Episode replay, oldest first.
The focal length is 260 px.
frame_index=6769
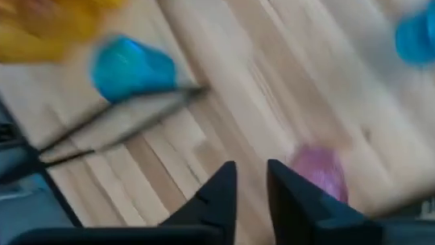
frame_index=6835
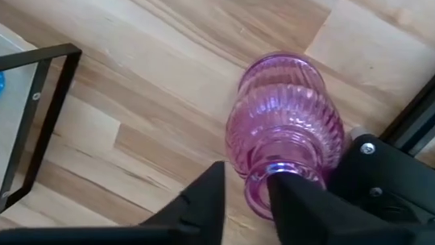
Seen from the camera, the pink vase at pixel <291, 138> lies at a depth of 10cm.
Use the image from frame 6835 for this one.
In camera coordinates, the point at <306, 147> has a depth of 10cm.
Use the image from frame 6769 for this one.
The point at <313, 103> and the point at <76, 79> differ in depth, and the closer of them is the point at <313, 103>.
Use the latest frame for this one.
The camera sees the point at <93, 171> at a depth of 28cm.
